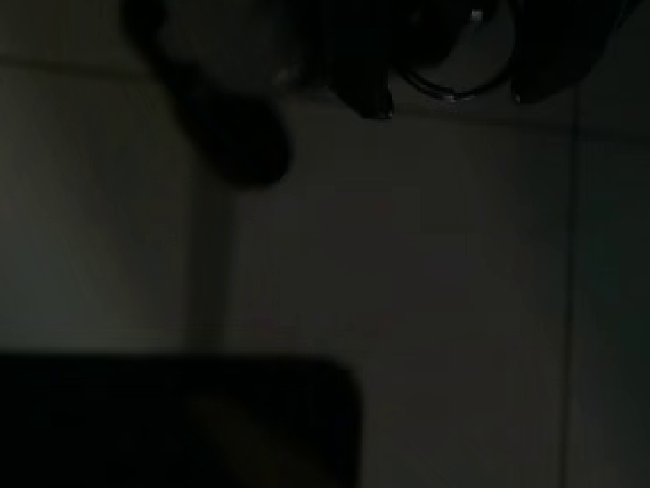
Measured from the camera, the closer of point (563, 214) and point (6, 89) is point (6, 89).
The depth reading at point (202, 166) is 0.601 meters.
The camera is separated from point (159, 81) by 0.593 meters.
